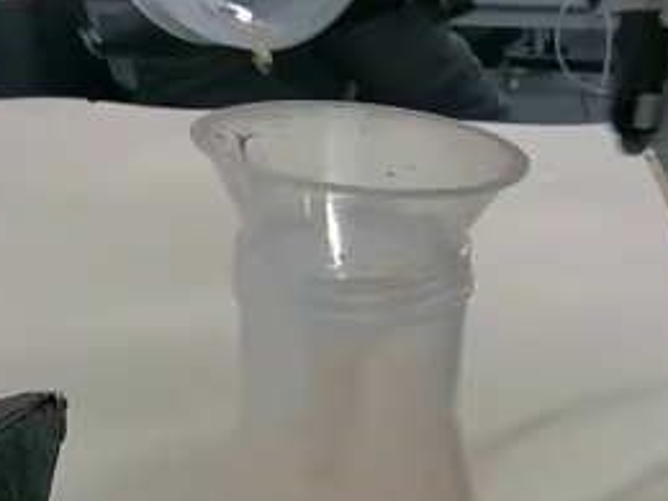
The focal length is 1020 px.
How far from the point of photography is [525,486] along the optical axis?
0.318m

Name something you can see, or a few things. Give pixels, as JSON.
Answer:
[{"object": "funnel", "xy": [358, 178]}]

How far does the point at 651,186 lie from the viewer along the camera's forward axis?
0.591 metres

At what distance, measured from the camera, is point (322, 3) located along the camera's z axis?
218mm

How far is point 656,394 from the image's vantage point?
14.88 inches

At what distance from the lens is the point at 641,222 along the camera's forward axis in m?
0.539

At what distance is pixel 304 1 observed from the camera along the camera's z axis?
0.217 meters

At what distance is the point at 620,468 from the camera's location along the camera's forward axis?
0.330 meters
